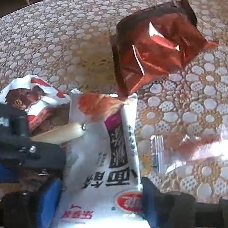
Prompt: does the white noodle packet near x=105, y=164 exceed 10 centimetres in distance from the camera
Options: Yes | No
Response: Yes

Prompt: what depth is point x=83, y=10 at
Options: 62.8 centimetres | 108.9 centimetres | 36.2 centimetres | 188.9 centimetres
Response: 36.2 centimetres

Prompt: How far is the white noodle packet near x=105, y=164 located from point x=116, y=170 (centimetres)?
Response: 0.9 centimetres

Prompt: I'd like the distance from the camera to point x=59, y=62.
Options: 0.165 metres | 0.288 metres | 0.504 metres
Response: 0.288 metres

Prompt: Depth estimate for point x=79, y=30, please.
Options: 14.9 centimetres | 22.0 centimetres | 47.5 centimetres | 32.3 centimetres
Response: 32.3 centimetres

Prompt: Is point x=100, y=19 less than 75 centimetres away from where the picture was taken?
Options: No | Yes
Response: Yes

